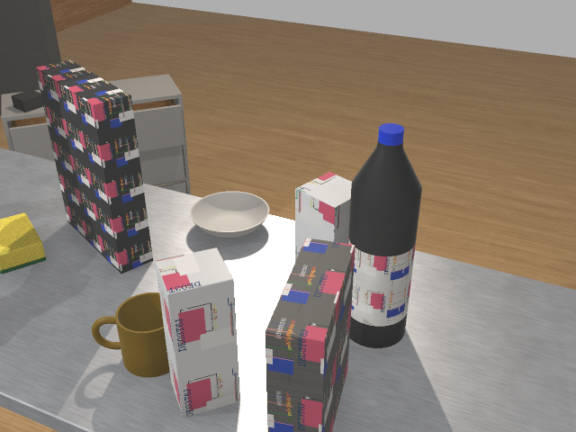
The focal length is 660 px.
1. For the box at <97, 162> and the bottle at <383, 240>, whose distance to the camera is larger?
The box
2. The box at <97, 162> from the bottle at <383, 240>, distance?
44.1 cm
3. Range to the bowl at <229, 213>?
120.9 cm
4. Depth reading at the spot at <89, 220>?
109.2 cm
